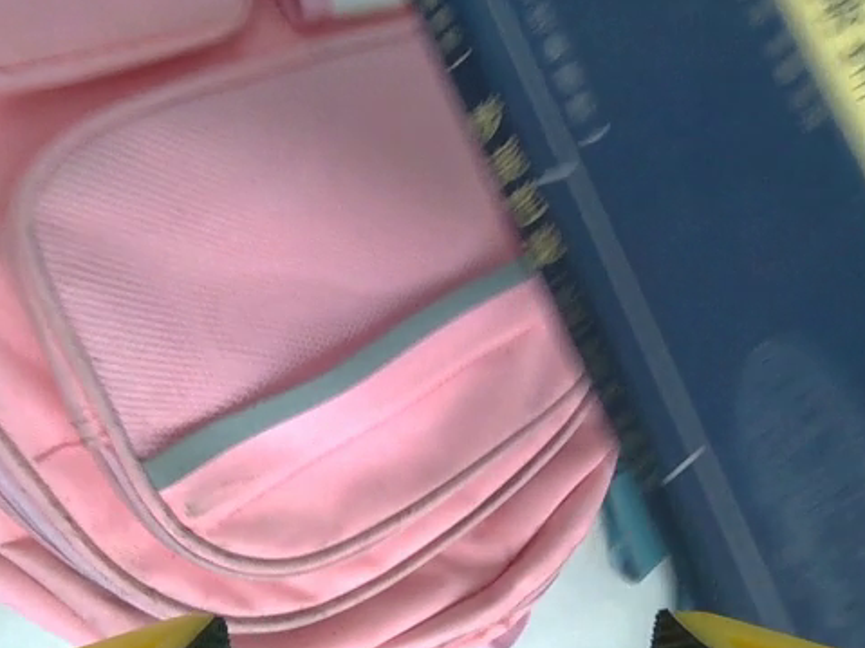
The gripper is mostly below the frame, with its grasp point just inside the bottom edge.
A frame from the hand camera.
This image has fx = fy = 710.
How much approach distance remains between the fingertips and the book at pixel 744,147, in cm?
7.3 cm
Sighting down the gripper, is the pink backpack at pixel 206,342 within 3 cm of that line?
No
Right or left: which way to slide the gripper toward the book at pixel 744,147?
Right
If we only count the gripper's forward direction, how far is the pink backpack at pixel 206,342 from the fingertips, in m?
0.116 m
